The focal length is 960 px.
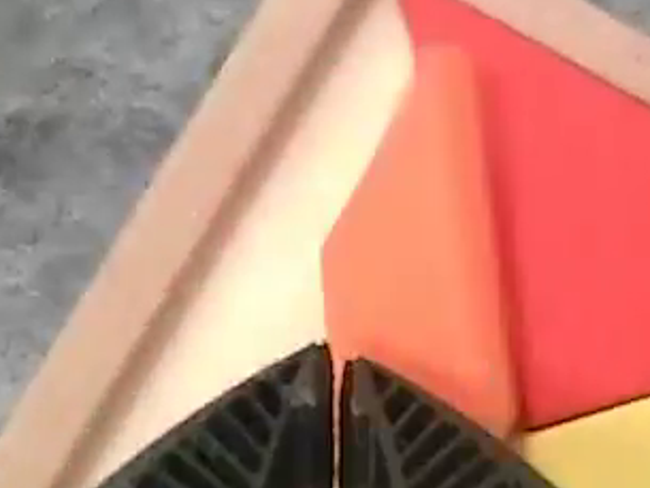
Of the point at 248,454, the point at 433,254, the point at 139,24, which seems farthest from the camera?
the point at 139,24

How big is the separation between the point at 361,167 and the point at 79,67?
4.6cm

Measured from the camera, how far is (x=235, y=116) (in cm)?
14.1

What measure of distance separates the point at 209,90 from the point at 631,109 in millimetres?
64

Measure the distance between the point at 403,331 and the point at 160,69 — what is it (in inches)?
2.21

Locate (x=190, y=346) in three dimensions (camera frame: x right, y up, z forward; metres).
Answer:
(-0.019, -0.015, 0.143)

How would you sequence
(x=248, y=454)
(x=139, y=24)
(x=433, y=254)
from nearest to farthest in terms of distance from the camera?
1. (x=248, y=454)
2. (x=433, y=254)
3. (x=139, y=24)

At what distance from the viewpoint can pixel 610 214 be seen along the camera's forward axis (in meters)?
0.135

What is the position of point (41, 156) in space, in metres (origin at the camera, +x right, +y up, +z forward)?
(-0.042, 0.013, 0.149)

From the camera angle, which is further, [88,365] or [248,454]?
[88,365]

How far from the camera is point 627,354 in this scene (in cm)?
13.2

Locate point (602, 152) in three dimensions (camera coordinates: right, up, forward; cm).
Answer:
(4.0, 1.3, 13.6)

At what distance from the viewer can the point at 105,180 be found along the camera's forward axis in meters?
0.148

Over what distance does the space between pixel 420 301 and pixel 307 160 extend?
30mm

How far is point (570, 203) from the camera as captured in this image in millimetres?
135

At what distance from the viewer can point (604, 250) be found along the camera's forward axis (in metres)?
0.134

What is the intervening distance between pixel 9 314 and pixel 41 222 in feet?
0.046

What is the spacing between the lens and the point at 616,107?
13.7 cm

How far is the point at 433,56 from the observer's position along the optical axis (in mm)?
137

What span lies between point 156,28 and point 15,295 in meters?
0.045

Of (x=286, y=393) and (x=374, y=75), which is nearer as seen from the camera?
(x=286, y=393)

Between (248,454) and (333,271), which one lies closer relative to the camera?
(248,454)

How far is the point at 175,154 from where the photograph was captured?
141mm
